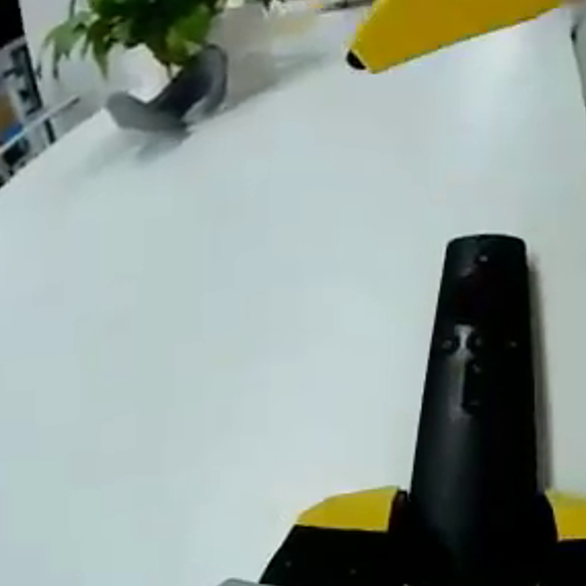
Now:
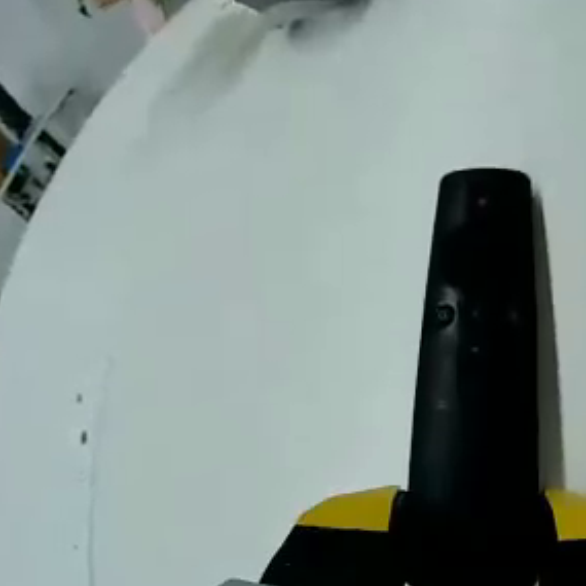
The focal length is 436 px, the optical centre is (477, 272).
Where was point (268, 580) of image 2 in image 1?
on the gripper
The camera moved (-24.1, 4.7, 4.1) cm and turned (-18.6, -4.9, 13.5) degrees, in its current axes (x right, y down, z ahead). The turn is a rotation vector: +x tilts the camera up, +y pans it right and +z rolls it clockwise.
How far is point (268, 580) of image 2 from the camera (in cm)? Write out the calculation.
Same point in image 1: it moves with the camera, so can't triangulate
Depth by eye ~ 5.9 cm
